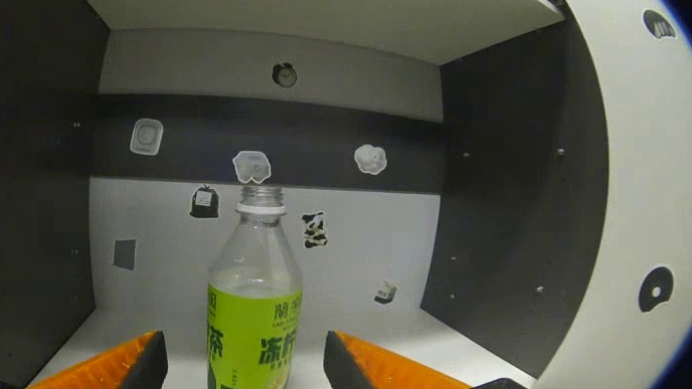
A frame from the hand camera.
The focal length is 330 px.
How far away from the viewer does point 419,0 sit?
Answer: 281 millimeters
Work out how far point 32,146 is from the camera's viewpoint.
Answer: 161 millimeters
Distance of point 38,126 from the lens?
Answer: 167 millimeters
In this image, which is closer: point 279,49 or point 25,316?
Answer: point 25,316
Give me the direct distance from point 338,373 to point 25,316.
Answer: 249 millimeters
